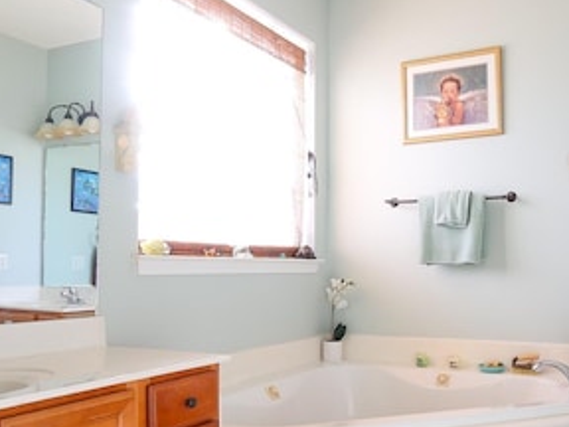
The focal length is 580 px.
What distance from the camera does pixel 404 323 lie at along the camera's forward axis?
305 cm

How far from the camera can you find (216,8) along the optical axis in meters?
2.79

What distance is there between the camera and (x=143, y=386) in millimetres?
1590

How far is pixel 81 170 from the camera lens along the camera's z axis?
208 cm

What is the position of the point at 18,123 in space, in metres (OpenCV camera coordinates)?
(-0.77, -0.26, 1.91)

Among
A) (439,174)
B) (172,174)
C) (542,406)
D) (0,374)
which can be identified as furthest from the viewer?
(439,174)

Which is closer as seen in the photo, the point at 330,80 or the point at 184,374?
the point at 184,374

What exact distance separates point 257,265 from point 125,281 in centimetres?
75

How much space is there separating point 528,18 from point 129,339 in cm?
238

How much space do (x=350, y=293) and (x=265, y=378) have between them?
0.78 meters

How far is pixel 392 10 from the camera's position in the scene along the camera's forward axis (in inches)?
128

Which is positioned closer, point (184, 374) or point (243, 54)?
point (184, 374)

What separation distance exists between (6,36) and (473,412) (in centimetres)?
193

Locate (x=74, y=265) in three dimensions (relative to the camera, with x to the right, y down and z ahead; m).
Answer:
(-0.66, 0.18, 2.02)

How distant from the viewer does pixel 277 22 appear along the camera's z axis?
310 centimetres

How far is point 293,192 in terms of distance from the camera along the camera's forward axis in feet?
10.4

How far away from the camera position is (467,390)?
258 cm

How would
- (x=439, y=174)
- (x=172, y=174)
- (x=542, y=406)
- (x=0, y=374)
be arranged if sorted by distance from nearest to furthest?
1. (x=0, y=374)
2. (x=542, y=406)
3. (x=172, y=174)
4. (x=439, y=174)

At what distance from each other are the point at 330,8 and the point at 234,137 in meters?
1.17

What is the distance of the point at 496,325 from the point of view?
2790mm

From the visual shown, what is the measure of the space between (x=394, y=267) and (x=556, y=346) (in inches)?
36.9

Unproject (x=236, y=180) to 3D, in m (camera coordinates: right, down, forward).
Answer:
(-0.21, -0.14, 2.83)

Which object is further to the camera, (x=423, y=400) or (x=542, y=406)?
(x=423, y=400)
